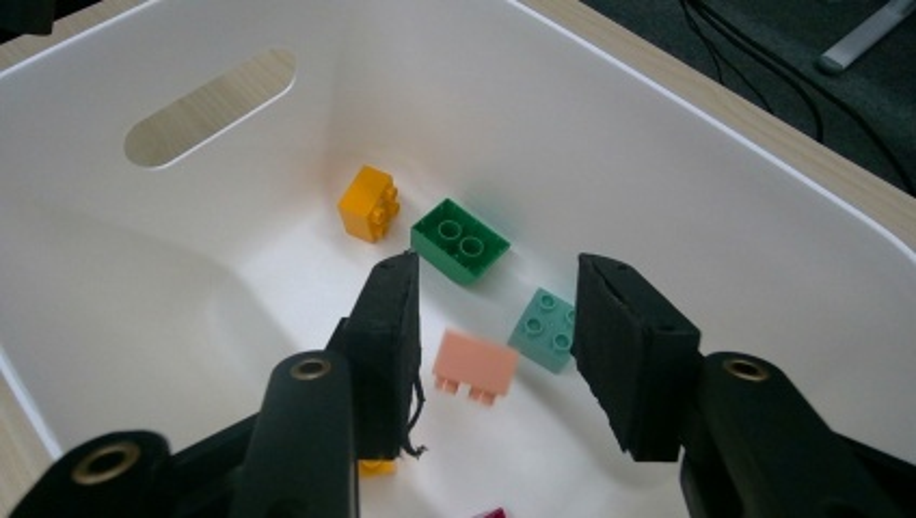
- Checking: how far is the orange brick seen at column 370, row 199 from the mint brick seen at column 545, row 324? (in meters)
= 0.117
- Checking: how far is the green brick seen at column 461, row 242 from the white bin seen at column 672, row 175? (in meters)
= 0.119
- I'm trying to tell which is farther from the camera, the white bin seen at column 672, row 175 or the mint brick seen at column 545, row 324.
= mint brick
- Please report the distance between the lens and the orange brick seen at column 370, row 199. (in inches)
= 10.3
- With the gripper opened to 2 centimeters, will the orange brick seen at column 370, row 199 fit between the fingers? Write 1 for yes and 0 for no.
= 0
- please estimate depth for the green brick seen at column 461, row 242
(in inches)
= 10.2
